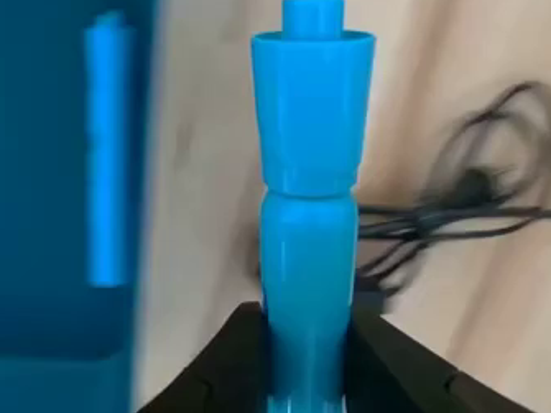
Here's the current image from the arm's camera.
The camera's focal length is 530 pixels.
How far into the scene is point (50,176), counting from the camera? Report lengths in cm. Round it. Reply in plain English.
The depth is 25 cm.

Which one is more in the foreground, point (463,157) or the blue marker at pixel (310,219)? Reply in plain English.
Pretty sure it's the blue marker at pixel (310,219).

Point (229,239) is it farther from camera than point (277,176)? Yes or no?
yes

